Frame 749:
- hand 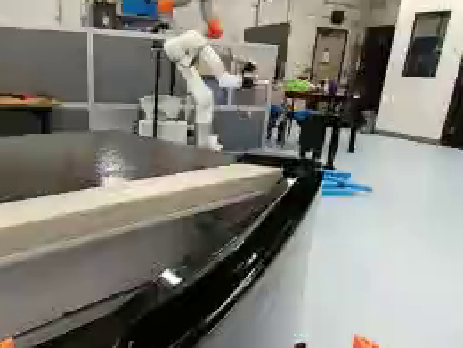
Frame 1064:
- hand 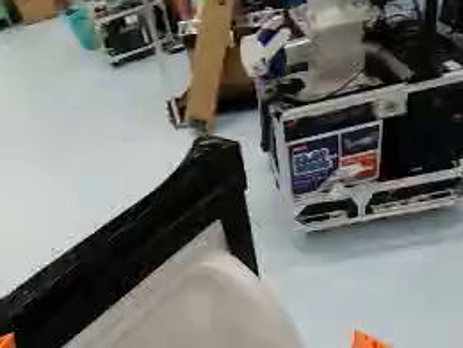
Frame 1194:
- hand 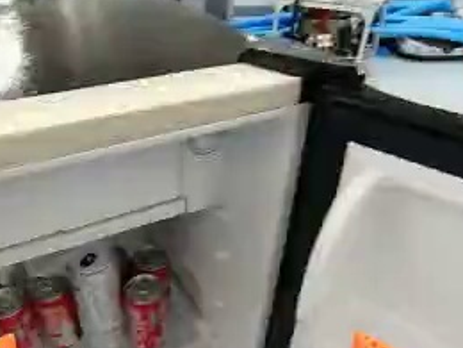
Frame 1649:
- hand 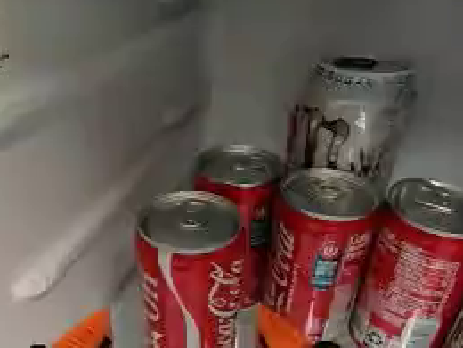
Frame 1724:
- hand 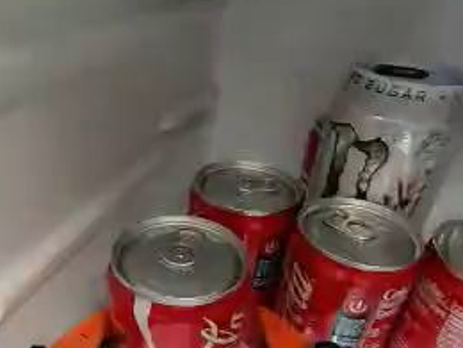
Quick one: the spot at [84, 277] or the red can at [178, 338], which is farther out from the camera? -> The spot at [84, 277].
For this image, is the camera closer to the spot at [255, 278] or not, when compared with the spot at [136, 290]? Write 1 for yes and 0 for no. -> 0
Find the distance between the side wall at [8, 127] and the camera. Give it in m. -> 0.15 metres.
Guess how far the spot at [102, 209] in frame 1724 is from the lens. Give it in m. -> 0.22 metres.
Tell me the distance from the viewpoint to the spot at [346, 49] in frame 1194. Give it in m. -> 2.78 metres.
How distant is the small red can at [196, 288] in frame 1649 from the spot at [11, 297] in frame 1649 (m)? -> 0.09 metres.
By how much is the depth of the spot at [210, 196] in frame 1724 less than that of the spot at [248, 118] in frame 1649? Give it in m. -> 0.21 metres.
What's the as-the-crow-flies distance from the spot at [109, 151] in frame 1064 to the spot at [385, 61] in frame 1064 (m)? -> 1.44 metres.
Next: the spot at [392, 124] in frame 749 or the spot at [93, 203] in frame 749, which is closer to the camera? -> The spot at [93, 203] in frame 749.
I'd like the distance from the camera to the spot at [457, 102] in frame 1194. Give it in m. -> 2.60 metres.
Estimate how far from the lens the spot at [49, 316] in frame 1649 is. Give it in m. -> 0.22 metres.
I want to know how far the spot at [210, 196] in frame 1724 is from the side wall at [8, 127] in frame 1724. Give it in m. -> 0.09 metres.
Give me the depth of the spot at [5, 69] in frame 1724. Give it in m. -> 0.15 metres.
